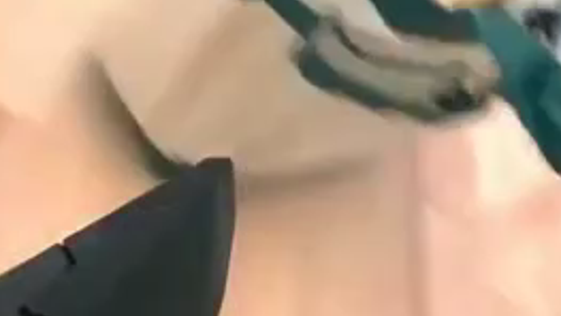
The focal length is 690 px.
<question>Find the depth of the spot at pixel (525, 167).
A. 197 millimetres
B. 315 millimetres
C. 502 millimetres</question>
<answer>C. 502 millimetres</answer>
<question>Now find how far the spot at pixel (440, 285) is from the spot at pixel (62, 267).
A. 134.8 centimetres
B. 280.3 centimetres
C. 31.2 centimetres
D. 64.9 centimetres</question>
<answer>C. 31.2 centimetres</answer>
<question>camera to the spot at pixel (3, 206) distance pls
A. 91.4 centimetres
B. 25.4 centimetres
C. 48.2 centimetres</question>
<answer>B. 25.4 centimetres</answer>
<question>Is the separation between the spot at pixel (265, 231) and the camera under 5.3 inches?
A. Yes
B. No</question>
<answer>B. No</answer>
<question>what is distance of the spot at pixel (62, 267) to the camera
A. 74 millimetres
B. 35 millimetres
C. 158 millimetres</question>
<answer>A. 74 millimetres</answer>
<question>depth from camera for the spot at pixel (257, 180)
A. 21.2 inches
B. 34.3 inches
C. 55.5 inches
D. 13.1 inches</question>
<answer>D. 13.1 inches</answer>
